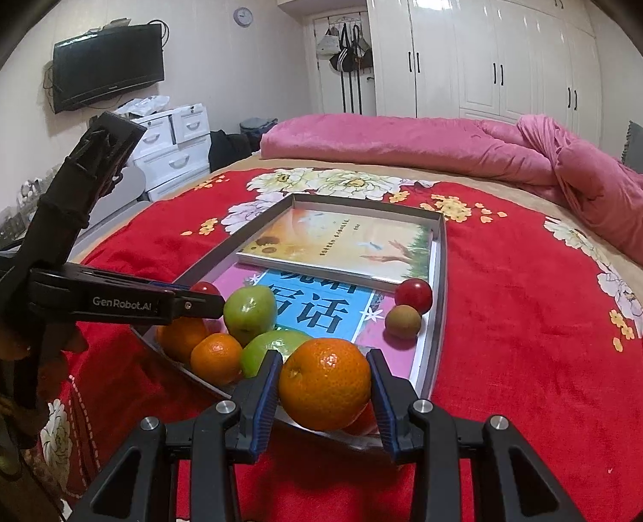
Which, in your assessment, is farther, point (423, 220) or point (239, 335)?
point (423, 220)

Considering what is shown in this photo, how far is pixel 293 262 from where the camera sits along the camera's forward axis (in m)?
0.27

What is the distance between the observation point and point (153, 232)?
38.4cm

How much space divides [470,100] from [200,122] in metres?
2.28

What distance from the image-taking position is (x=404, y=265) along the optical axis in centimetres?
25.3

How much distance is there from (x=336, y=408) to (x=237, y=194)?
1.550 ft

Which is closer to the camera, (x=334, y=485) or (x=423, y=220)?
(x=334, y=485)

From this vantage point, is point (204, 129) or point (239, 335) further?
point (204, 129)

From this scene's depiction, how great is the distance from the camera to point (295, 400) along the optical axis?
90 millimetres

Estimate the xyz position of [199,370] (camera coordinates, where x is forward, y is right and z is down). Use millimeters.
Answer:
(145, -79, 69)

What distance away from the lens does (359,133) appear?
71.7cm

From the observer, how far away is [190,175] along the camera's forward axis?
1.39 metres

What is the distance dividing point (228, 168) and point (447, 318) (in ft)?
2.71

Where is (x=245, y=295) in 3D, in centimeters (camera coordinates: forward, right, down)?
(19.0, -5.7, 2.5)

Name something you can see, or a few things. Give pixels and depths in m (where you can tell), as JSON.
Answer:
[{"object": "books", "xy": [337, 242], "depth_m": 0.302}, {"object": "wardrobe", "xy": [478, 54]}]

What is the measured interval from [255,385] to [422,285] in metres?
0.16

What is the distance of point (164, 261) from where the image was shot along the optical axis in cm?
31.5

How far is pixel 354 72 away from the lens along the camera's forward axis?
2649mm
